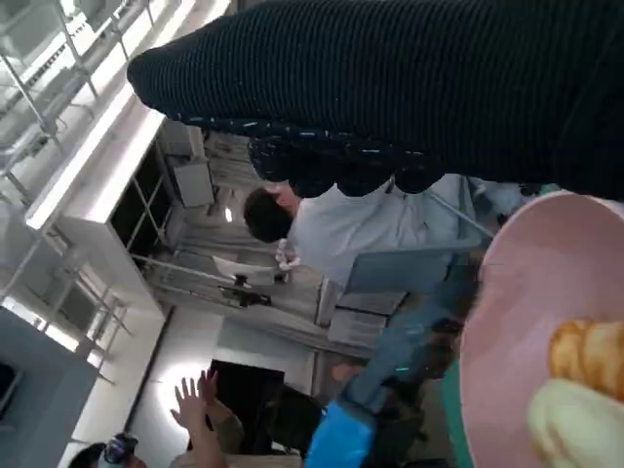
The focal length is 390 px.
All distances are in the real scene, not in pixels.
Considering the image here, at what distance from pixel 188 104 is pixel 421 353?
0.569 ft

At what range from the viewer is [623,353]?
0.210 metres

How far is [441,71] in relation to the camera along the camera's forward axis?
0.226 ft

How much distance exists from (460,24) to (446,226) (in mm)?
1222

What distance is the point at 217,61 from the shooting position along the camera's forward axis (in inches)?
3.16

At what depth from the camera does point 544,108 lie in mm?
64

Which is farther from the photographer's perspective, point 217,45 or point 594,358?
point 594,358

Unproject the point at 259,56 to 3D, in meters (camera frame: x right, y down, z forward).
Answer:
(-0.010, -0.035, 0.077)

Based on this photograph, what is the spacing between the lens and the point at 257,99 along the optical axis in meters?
0.080

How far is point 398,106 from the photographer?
7.3 cm

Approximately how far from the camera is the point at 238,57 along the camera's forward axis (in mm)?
79

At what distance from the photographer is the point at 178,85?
83 mm

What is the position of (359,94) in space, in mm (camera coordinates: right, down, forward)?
(9, -26, 74)

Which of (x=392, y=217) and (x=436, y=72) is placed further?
(x=392, y=217)

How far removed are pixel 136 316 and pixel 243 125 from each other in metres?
4.403

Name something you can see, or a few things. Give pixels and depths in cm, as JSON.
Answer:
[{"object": "glove", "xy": [439, 88], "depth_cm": 7.0}]

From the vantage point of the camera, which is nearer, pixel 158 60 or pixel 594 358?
pixel 158 60

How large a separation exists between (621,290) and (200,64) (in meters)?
0.288
